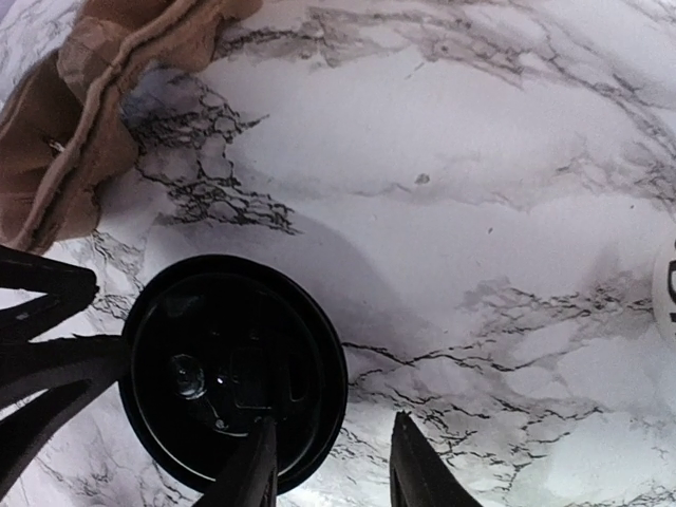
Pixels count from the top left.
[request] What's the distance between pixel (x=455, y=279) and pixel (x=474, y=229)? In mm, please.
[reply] 21mm
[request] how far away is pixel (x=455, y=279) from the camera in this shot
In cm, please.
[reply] 13.3cm
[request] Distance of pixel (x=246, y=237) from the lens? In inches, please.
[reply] 6.0in
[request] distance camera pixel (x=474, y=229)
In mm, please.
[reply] 134mm
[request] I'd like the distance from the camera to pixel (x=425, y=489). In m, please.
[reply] 0.064m
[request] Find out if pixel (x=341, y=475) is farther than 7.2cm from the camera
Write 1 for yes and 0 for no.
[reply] 1
